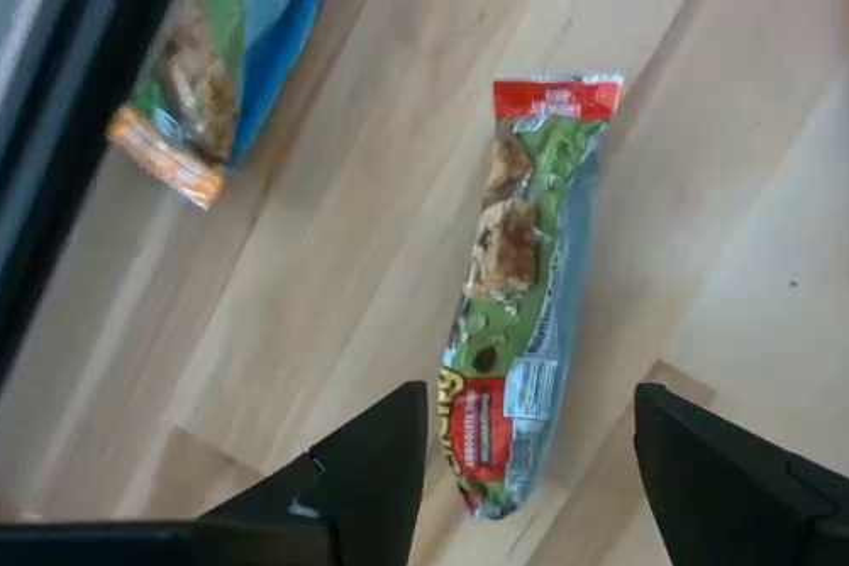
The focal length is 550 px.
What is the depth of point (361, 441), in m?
0.08
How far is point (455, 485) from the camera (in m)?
0.18
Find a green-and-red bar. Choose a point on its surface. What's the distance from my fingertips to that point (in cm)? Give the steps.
Where the fingertips would meet: at (532, 406), depth ≈ 11.0 cm
Green-and-red bar: at (514, 295), depth ≈ 14.6 cm
Ahead = object depth - fingertip depth = 14.6 - 11.0 = 3.6 cm
Right of the fingertips ≈ -0.1 cm
Down from the fingertips ≈ -2.3 cm
Straight-line distance = sqrt(ahead^2 + right^2 + down^2) = sqrt(3.6^2 + (-0.1)^2 + (-2.3)^2) = 4.3 cm
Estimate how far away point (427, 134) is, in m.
0.17
